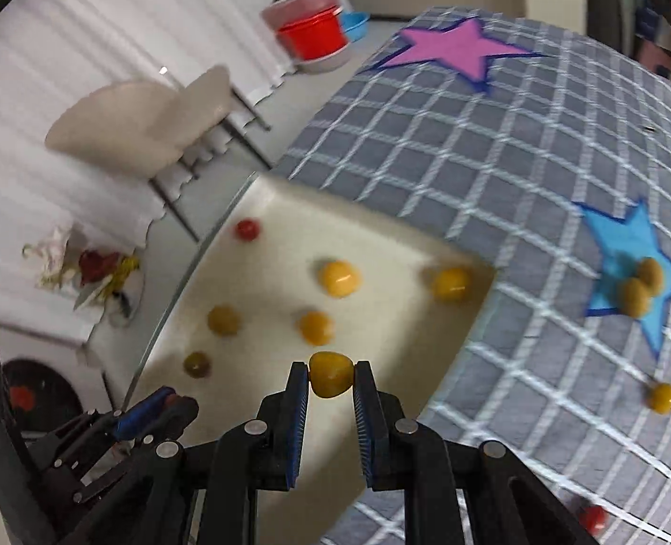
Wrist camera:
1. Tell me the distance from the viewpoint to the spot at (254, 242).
24.7 centimeters
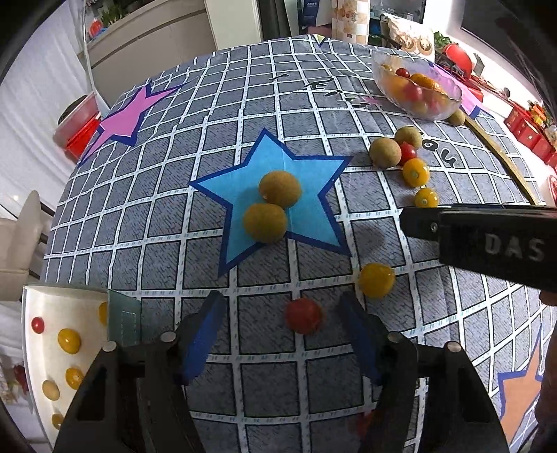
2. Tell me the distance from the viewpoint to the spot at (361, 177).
15.6 centimeters
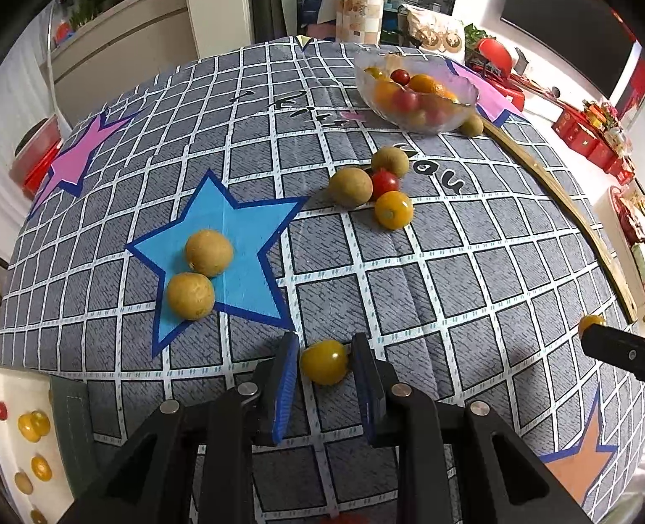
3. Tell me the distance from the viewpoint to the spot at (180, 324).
12.7 centimeters
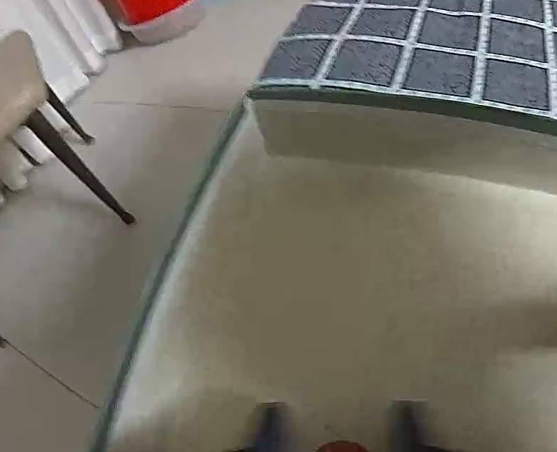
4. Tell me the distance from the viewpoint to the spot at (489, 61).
20.2 centimeters
